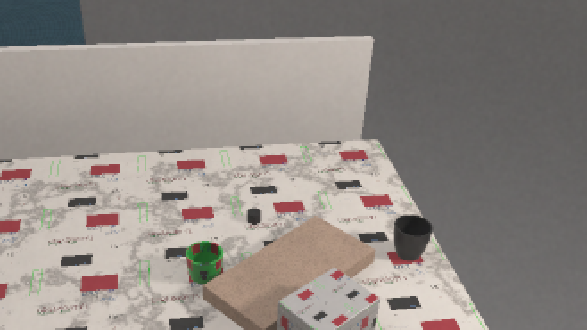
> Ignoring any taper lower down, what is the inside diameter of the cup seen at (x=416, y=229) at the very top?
About 2.0 inches
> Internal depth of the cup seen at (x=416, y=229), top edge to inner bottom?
About 1.9 inches
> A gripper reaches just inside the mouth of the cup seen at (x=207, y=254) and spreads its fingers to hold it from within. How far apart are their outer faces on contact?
About 1.9 inches
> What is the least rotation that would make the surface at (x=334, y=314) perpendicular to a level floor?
About 89 degrees
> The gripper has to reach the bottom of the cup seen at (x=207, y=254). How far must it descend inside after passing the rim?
About 1.5 inches
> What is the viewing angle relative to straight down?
About 58 degrees
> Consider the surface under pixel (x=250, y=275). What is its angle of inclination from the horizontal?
About 0 degrees
